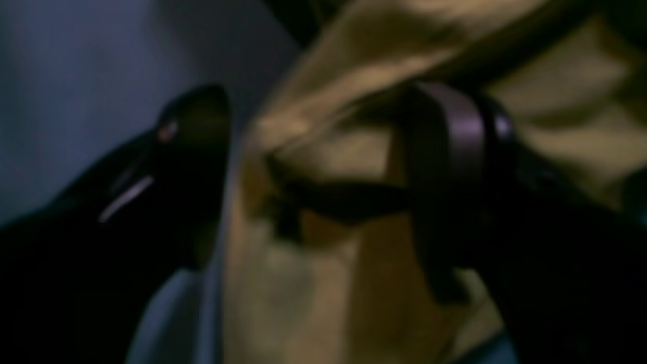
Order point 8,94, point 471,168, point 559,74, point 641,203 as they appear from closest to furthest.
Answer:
point 471,168 → point 559,74 → point 641,203 → point 8,94

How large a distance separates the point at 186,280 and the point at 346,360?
0.209ft

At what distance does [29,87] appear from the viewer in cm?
16.1

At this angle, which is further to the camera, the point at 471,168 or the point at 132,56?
the point at 132,56

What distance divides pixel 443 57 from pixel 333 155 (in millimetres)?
35

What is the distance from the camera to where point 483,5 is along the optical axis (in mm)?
91

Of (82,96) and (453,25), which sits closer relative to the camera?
(453,25)

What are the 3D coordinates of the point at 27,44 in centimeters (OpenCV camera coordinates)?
(-11.4, -5.3, 16.2)

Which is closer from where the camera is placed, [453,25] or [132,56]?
[453,25]

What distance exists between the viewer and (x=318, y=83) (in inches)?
4.17

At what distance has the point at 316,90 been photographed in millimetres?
106

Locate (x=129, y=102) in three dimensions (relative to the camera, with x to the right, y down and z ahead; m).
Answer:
(-0.071, -0.029, 0.155)

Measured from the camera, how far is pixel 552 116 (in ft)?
0.32

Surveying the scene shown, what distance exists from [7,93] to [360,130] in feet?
0.47

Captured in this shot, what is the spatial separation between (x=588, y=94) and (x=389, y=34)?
50 millimetres

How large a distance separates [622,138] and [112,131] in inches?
6.31

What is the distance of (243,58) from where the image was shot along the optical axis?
0.493 feet

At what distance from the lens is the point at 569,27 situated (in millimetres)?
96

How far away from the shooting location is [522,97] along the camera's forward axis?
3.86 inches

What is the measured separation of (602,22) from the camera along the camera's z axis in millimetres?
96

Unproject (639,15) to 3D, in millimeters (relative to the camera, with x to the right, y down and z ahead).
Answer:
(73, -38, 94)

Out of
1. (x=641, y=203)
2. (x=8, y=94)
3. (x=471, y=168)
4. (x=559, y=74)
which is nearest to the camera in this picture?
(x=471, y=168)
